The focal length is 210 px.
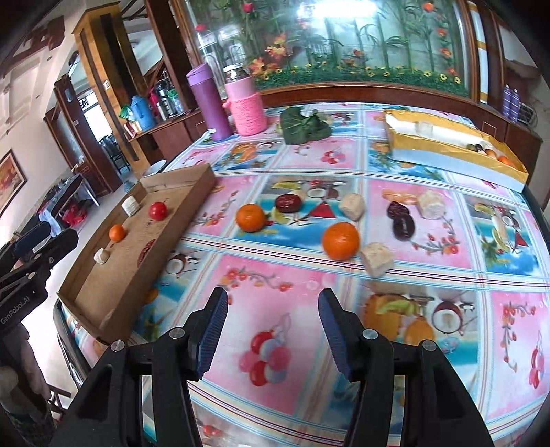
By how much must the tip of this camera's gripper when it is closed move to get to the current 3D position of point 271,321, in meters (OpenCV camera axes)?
(-0.002, 0.034, 0.038)

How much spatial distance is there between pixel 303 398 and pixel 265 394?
2.8cm

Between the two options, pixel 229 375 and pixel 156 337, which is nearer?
pixel 229 375

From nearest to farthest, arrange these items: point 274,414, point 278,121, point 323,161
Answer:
point 274,414 < point 323,161 < point 278,121

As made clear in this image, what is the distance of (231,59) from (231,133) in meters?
1.104

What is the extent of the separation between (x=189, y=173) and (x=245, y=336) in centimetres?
29.6

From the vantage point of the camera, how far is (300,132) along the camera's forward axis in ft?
1.228

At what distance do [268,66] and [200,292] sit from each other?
1.403m

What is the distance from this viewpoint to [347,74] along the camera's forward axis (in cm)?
92.3

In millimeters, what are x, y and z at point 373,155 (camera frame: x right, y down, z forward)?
(166, -133, 299)

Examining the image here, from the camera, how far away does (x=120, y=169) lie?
351.8 centimetres

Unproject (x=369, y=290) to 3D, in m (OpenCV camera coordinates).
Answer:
(0.084, 0.046, 0.164)

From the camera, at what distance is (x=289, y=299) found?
0.178 m

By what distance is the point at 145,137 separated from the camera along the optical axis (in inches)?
68.05

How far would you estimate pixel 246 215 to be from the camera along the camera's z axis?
232mm

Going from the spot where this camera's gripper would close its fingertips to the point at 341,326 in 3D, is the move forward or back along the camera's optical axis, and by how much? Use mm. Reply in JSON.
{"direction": "back", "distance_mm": 51}

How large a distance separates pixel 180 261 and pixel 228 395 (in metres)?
0.165

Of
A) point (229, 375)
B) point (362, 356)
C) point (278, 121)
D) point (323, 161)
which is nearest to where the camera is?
point (362, 356)

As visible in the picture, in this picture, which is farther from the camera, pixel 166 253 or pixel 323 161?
pixel 323 161

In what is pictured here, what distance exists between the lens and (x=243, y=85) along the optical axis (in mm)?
388

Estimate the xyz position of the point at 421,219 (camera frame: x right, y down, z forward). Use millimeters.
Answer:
(170, -20, 196)

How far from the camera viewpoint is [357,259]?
18.8cm

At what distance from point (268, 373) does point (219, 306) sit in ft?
0.278

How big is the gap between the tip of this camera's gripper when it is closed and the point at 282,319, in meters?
0.050

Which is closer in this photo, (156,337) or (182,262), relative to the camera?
(156,337)

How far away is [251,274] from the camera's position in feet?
0.673

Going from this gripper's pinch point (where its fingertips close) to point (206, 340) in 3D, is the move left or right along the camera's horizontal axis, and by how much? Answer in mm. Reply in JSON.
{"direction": "left", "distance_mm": 27}
